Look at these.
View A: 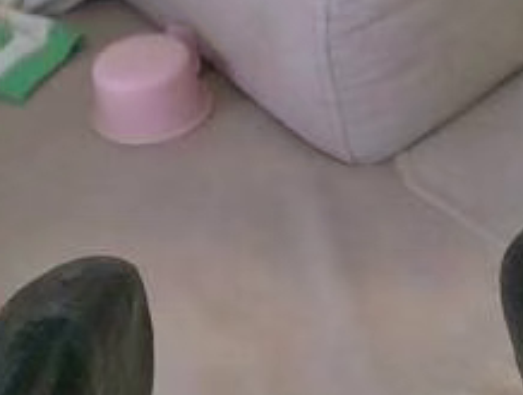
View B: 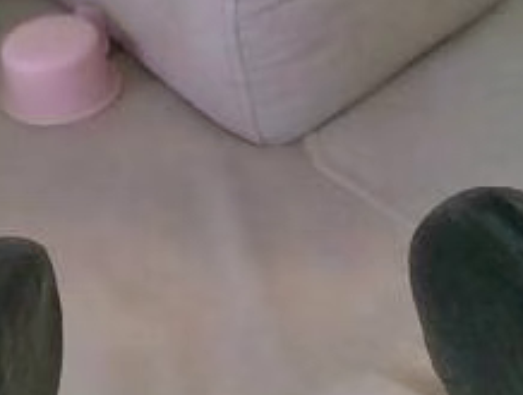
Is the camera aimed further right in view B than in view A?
yes
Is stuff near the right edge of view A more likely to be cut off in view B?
no
